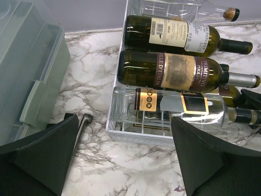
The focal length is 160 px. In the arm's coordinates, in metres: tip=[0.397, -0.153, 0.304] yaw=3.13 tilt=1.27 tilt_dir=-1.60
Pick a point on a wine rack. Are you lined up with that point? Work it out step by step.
Wine rack: at (134, 134)
Spot straight below the gripper: (123, 150)
Error right in the picture ≈ 0.019 m
Error up in the picture ≈ 0.011 m
Picture right, in the arm's axes = (cos(yaw), sin(yaw)) = (cos(3.13), sin(3.13)) = (-1.000, 0.012)
Picture up, in the arm's axes = (-sin(yaw), cos(yaw)) = (-0.012, -1.000)
Move = error right × picture right + error up × picture up = 0.019 × (-1.000, 0.012) + 0.011 × (-0.012, -1.000) = (-0.019, -0.011) m
New position = tip + move = (0.397, -0.153) + (-0.019, -0.011) = (0.378, -0.164) m
Length of the move = √((-0.019)² + (-0.011)²) = 0.022 m
Lined up (within 0.02 m)? 0.022 ≥ 0.02, so no
